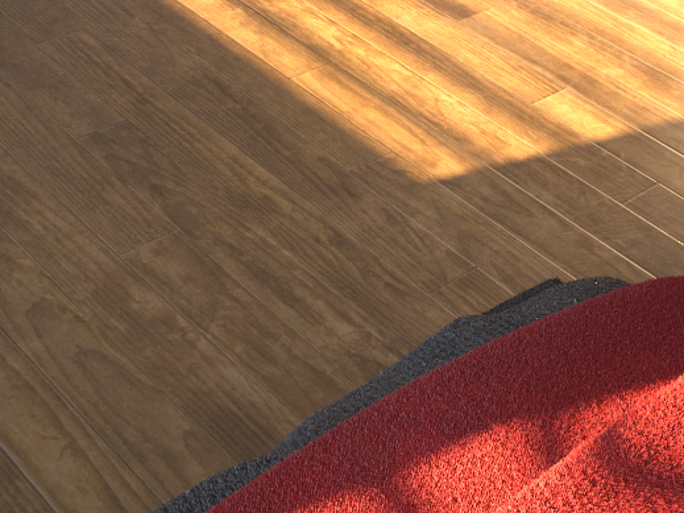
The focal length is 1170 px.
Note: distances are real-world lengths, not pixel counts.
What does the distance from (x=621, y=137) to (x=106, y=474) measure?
123cm

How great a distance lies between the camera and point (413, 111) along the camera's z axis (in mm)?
2310

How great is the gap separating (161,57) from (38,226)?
577 millimetres

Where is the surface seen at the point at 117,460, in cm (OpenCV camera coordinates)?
(-30, 28, 160)

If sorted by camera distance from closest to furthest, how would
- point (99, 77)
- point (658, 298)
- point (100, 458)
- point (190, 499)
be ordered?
point (190, 499) → point (658, 298) → point (100, 458) → point (99, 77)

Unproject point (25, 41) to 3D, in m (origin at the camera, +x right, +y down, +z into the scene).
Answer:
(-0.64, -0.43, 2.43)

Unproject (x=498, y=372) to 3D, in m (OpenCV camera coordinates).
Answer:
(0.14, 0.10, 1.03)

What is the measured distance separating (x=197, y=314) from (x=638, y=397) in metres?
0.95

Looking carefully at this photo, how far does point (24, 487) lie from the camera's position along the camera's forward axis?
156 cm

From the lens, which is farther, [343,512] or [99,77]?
[99,77]

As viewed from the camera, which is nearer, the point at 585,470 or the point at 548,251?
the point at 585,470

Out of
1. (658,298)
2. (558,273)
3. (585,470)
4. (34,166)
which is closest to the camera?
(585,470)

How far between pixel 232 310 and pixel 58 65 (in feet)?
2.63

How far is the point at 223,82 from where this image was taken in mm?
2354

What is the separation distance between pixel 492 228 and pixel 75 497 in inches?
33.9

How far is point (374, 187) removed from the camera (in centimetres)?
211

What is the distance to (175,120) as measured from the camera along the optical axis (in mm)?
2239

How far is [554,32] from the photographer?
2.59 meters

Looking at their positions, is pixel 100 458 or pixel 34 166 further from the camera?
pixel 34 166

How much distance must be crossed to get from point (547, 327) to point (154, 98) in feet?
4.48

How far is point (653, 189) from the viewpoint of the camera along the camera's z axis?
215 centimetres

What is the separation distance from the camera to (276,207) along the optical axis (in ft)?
6.73

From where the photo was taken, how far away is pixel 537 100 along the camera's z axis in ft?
7.77
